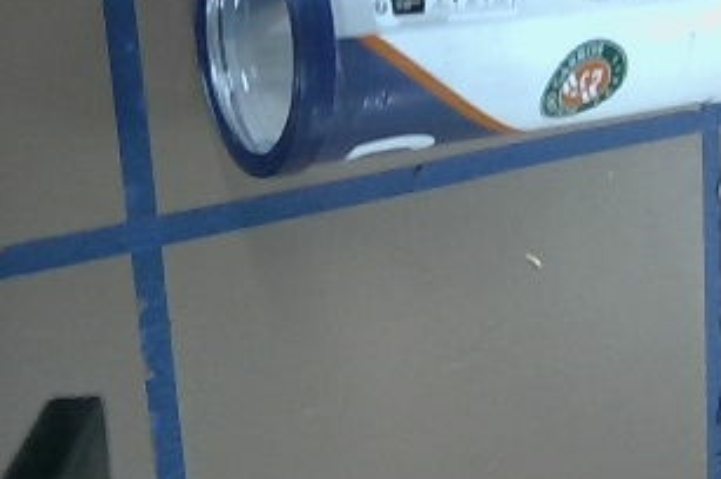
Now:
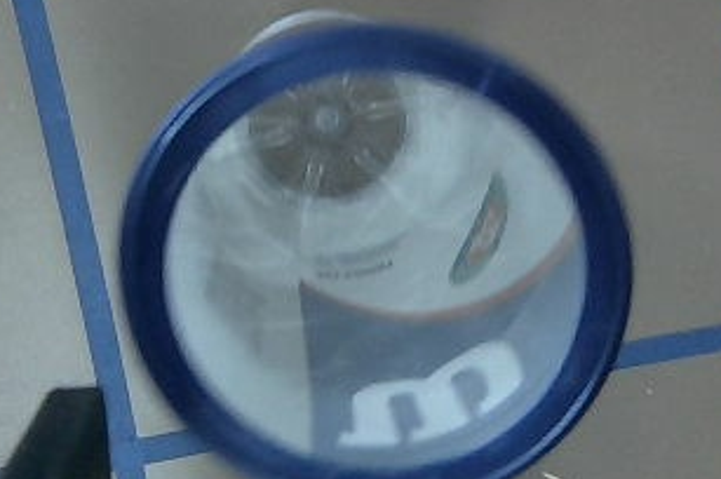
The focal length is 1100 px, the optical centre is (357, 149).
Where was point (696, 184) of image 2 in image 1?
out of view
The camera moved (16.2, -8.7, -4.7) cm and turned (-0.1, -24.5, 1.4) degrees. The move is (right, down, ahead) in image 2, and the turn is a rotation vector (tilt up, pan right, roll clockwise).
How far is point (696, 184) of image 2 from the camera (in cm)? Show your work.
In image 1: out of view, so can't triangulate
Estimated depth ≈ 38.7 cm
